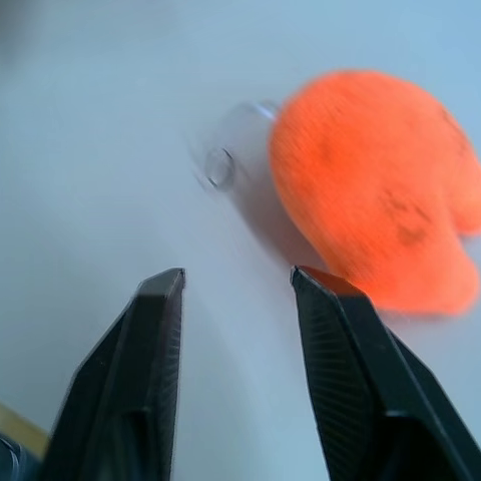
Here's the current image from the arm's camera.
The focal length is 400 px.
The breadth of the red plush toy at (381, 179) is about 11 centimetres.
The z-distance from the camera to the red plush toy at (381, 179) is 13 centimetres.
